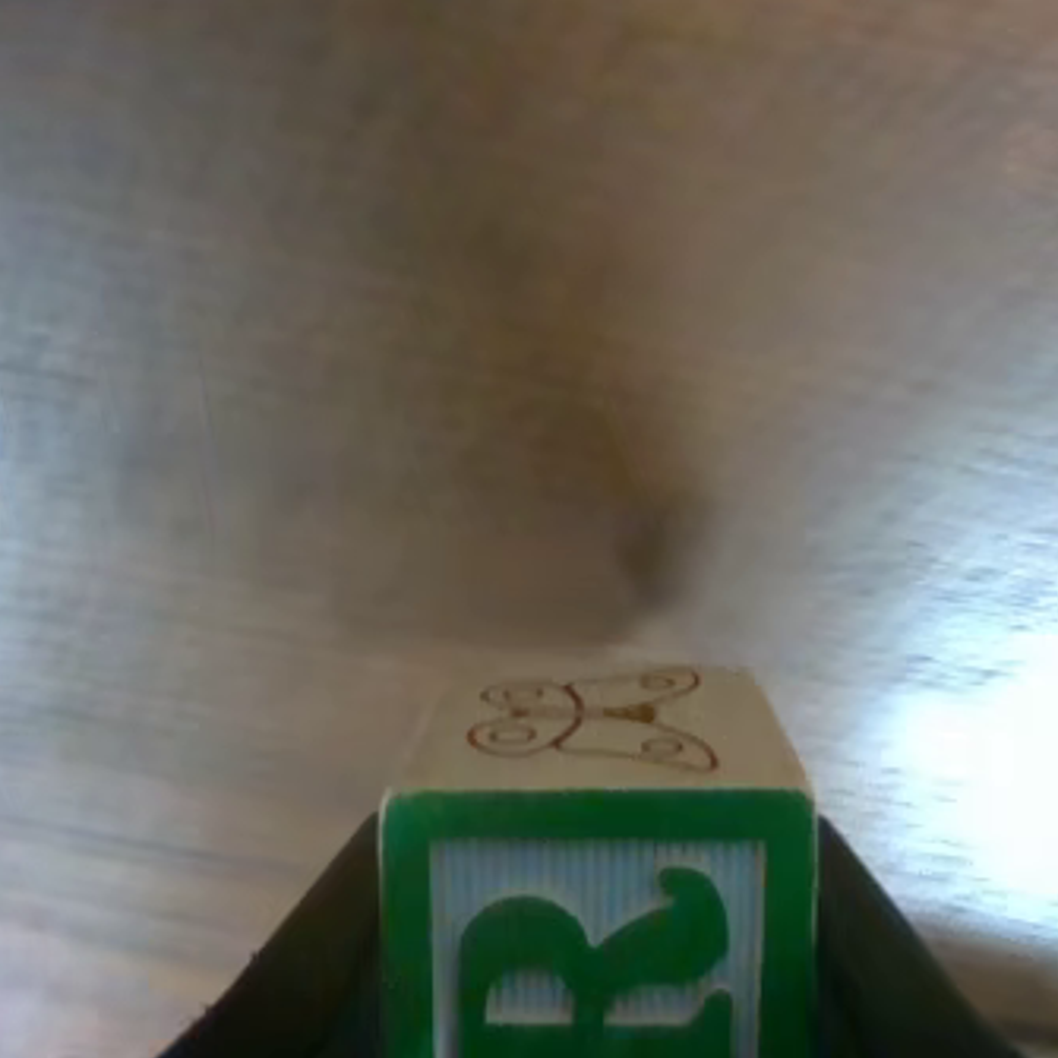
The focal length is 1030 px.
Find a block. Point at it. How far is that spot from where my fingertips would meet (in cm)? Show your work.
Where the fingertips would meet: pixel (592, 869), depth ≈ 9.5 cm
Block: pixel (598, 800), depth ≈ 6.7 cm
Forward = object depth − fingertip depth = 6.7 − 9.5 = -2.8 cm
Right of the fingertips ≈ 0.0 cm
Down from the fingertips ≈ -1.5 cm
Straight-line distance = √(forward² + right² + down²) = √((-2.8)² + 0.0² + (-1.5)²) = 3.2 cm
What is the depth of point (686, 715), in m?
0.082
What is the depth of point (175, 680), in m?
0.119
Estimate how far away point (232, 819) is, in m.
0.130
